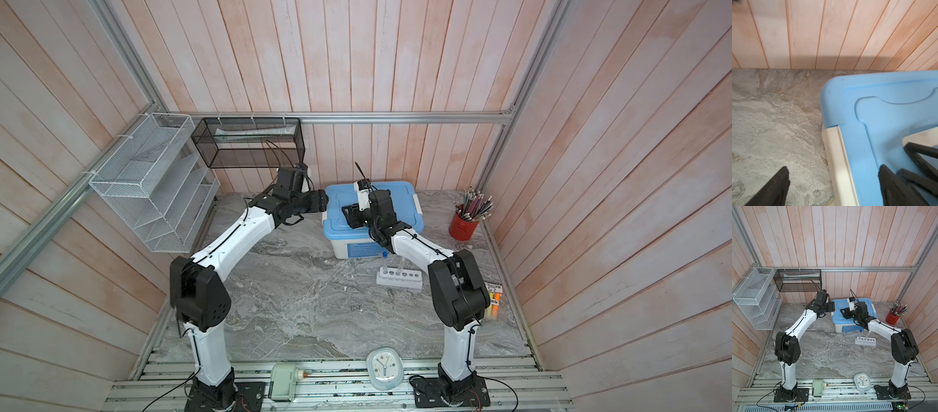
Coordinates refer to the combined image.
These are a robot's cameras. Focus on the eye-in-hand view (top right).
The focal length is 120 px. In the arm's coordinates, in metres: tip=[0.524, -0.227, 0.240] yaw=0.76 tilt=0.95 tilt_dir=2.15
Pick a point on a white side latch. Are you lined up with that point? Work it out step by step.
White side latch: at (837, 148)
Going straight down, the gripper lands at: (810, 169)
Error right in the image: about 0.017 m
Error up in the image: about 0.024 m
Image right, in the arm's axes = (cos(yaw), sin(yaw)) = (cos(0.76), sin(0.76)) = (0.725, 0.689)
Image up, in the arm's axes = (-sin(yaw), cos(yaw)) = (-0.689, 0.725)
Move = error right * image right + error up * image up = 0.017 * (0.725, 0.689) + 0.024 * (-0.689, 0.725) = (-0.004, 0.029) m
New position = tip + move = (0.524, -0.227) + (-0.004, 0.029) = (0.520, -0.198) m
Distance to move = sqrt((-0.004)^2 + 0.029^2) = 0.029 m
Lined up (within 0.02 m)? 0.029 >= 0.02, so no
